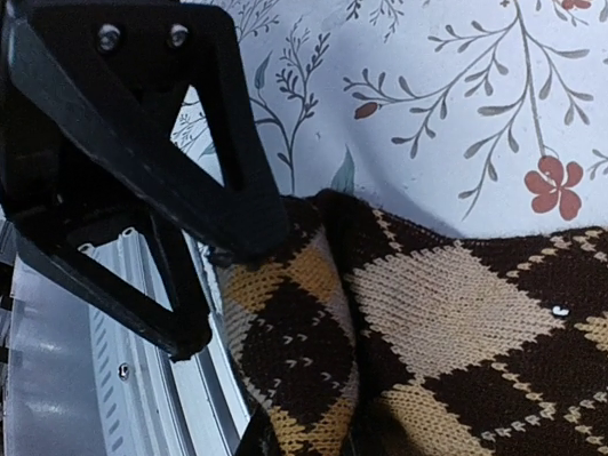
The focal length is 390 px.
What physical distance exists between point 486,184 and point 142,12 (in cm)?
10.3

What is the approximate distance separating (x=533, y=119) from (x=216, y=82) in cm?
9.1

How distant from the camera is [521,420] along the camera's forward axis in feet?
0.227

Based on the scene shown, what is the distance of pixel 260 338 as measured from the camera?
0.269 ft

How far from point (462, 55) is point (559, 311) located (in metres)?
0.093

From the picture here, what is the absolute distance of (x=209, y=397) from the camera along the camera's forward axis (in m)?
0.148

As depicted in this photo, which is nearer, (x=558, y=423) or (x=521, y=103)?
(x=558, y=423)

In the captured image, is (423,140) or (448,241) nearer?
(448,241)

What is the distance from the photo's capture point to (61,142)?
4.01 inches

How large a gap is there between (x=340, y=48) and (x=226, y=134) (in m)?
0.100

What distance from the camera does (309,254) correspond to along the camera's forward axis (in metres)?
0.092

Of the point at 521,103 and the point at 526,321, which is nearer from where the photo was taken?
the point at 526,321

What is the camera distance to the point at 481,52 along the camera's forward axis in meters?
0.115

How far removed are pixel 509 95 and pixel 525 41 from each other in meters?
0.023

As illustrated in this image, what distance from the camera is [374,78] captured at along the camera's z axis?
0.146 meters

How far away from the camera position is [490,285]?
0.280 feet

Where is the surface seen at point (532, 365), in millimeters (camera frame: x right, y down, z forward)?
(50, 31, 72)

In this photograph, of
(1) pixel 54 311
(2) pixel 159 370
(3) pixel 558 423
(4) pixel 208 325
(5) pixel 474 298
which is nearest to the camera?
(3) pixel 558 423

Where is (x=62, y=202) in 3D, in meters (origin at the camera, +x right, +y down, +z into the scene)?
(-0.086, -0.008, 0.120)

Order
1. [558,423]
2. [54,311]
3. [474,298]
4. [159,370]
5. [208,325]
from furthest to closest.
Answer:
[54,311]
[159,370]
[208,325]
[474,298]
[558,423]

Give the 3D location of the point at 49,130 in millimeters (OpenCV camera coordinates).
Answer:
(-74, -28, 94)

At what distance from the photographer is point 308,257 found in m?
0.092
